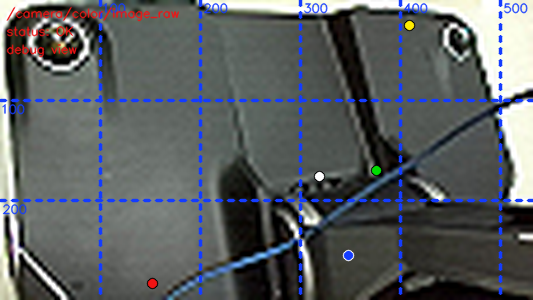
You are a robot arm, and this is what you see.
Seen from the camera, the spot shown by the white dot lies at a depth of 52.2 cm.
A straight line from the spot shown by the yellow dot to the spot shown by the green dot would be 22.2 cm long.
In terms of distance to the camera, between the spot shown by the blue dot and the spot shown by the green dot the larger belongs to the spot shown by the green dot.
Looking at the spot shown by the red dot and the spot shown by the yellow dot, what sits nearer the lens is the spot shown by the red dot.
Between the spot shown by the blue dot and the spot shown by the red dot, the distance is 18.7 cm.
